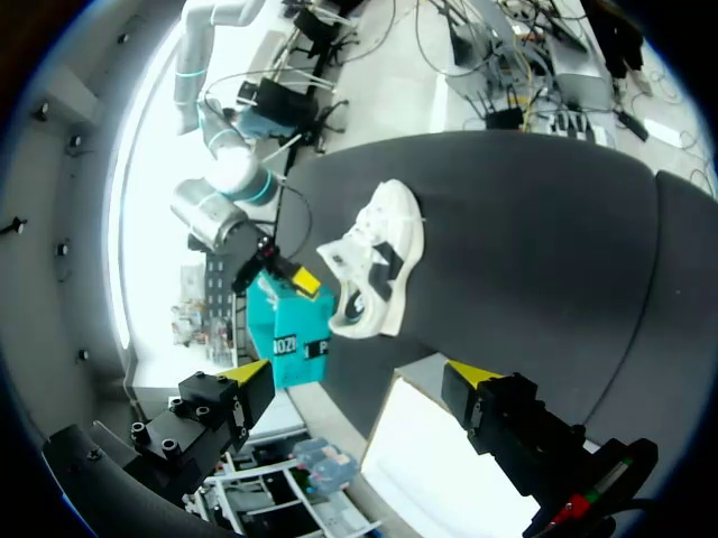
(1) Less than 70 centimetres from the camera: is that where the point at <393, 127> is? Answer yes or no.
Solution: No.
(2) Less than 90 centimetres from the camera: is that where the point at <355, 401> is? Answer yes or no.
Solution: Yes.
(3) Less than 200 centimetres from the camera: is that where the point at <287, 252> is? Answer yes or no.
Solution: Yes.
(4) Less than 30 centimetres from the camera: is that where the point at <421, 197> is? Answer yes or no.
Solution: No.
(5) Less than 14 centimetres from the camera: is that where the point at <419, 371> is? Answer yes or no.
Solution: No.
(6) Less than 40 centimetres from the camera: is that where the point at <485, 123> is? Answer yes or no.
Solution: No.
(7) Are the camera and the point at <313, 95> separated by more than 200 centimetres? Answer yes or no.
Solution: Yes.
